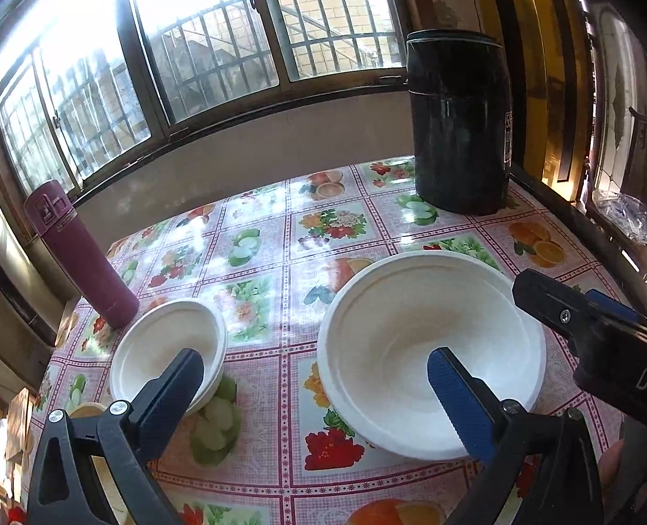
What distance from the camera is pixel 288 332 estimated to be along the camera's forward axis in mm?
238

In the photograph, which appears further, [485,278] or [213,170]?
[213,170]

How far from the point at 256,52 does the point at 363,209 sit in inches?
44.93

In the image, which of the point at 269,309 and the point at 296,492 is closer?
the point at 296,492

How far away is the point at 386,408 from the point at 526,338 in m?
0.108

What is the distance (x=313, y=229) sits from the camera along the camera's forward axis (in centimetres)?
36.1

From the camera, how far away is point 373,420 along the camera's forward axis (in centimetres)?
12.2

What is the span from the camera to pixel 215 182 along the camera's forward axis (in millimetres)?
1069

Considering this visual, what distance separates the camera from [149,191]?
103.3 cm

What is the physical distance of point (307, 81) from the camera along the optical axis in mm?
967

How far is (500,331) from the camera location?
16.1 centimetres

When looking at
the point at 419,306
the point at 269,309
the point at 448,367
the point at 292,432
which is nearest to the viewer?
the point at 448,367

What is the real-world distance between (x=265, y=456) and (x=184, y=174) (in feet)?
3.829

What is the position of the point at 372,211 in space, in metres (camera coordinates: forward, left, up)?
(0.367, -0.069, 0.072)

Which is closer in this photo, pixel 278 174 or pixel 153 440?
pixel 153 440

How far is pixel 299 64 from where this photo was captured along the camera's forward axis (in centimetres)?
99.3

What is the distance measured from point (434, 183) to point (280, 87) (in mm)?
973

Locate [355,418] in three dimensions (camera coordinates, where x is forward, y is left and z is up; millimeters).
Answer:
(120, -17, -80)

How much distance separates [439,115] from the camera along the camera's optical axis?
10.59 inches

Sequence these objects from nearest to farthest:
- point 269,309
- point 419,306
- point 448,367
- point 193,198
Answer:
1. point 448,367
2. point 419,306
3. point 269,309
4. point 193,198

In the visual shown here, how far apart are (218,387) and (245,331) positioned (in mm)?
63

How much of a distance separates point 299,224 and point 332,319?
0.230 metres

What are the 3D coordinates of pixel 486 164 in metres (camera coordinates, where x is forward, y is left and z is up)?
(0.277, -0.208, 0.126)
